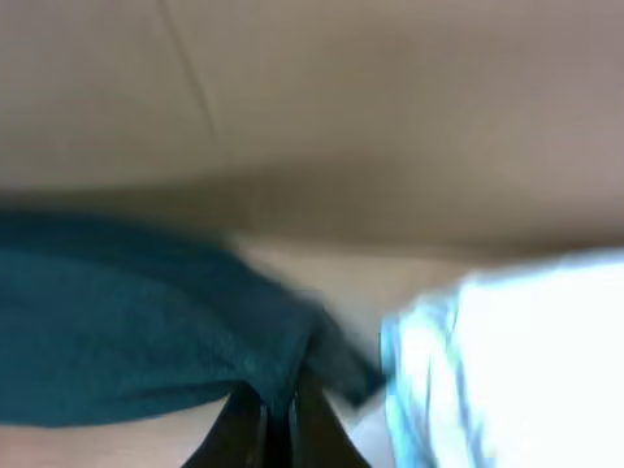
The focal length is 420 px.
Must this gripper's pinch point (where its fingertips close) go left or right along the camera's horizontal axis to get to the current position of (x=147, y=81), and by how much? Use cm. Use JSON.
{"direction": "left", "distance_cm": 9.6}

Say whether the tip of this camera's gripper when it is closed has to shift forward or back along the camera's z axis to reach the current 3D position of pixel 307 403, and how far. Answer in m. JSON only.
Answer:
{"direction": "back", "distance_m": 0.023}

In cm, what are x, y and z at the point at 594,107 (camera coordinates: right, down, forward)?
(17.3, -7.8, 27.2)

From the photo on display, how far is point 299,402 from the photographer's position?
0.236ft

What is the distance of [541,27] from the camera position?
8.53 inches

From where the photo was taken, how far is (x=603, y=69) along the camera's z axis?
242 mm

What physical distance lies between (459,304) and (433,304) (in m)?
0.022

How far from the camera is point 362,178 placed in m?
0.363

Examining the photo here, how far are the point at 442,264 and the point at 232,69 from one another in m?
0.306

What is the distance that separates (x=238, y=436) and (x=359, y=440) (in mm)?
365

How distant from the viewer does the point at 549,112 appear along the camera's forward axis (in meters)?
0.276

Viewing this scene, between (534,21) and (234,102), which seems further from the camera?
(234,102)

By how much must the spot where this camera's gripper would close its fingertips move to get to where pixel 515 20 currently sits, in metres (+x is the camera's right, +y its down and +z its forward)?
(0.107, -0.138, 0.117)

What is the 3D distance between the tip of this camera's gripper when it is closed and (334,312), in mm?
351

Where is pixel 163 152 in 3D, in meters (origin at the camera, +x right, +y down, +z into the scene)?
(-0.123, -0.067, 0.337)

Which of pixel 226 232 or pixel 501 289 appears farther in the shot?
pixel 226 232

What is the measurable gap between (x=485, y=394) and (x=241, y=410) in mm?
285

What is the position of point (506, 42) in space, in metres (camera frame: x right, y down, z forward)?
(0.100, -0.099, 0.225)

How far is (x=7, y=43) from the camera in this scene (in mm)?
228

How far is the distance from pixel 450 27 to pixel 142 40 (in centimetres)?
16.4

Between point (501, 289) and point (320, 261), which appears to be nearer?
point (501, 289)

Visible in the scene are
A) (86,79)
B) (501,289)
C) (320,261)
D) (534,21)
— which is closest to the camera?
(534,21)

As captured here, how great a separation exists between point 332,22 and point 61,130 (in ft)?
0.752

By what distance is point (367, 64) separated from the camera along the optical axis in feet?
0.792

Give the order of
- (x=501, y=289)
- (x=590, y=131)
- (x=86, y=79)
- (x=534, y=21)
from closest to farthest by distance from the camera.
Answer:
(x=534, y=21) < (x=86, y=79) < (x=590, y=131) < (x=501, y=289)

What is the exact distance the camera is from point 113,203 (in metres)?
0.439

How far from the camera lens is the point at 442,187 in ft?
1.221
